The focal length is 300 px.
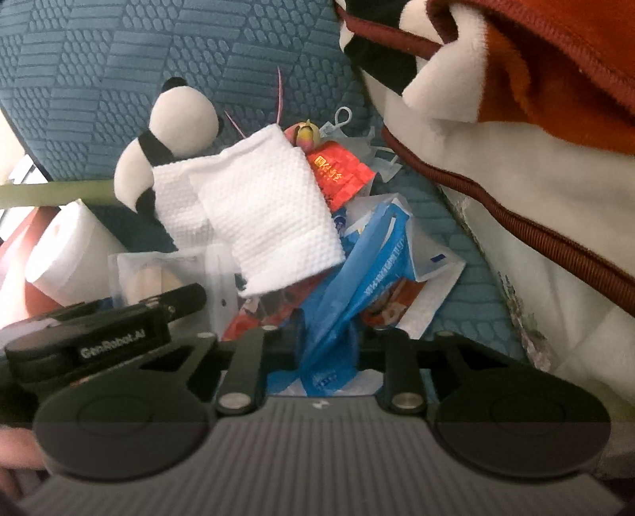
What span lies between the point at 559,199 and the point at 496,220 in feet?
0.165

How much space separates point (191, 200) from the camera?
0.588 ft

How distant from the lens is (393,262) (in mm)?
146

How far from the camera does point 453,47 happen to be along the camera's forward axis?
70mm

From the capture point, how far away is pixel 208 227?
181 millimetres

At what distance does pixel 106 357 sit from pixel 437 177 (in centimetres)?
21.5

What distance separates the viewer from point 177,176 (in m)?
0.180

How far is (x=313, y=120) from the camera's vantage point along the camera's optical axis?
0.896 feet

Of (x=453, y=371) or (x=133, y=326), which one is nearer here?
(x=453, y=371)

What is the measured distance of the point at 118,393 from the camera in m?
0.050

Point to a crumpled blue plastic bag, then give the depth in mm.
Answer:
[357,278], 136 mm

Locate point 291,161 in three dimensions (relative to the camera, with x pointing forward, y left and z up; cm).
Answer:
(19.2, 2.1, 5.7)

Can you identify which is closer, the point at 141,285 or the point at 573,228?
the point at 573,228

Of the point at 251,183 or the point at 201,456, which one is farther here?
the point at 251,183

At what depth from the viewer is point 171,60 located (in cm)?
20.0

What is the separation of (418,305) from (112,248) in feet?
0.892

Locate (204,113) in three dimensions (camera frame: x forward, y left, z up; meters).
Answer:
(0.187, 0.086, 0.098)

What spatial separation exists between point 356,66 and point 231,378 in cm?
27.1
